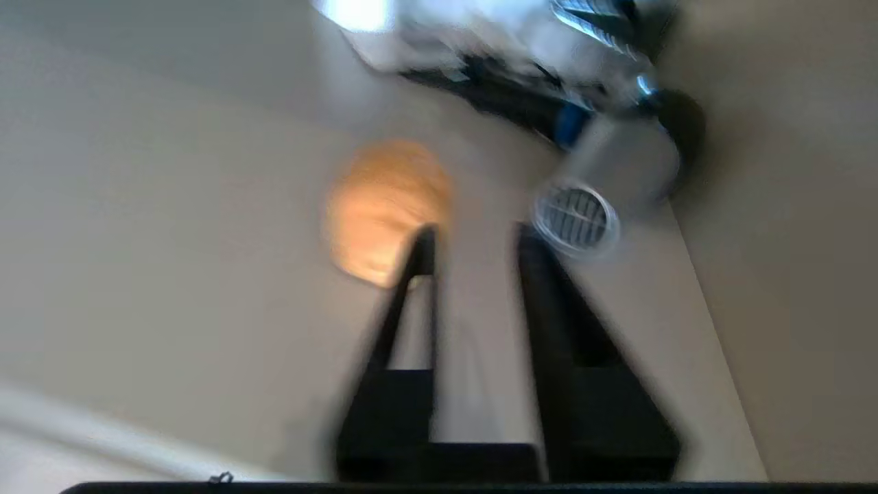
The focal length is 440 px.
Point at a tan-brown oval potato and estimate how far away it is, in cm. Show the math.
Position in the image: (392, 194)
Edges: (334, 259), (435, 159)
Size in the image = sqrt((435 - 334)^2 + (259 - 159)^2) = 142 px
Real size: about 7.2 cm
Depth = focal length * real size / size in the image = 440 * 7.2 / 142 = 22.3 cm
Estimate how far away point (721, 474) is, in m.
0.204
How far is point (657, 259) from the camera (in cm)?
31.0
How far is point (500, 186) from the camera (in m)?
0.329
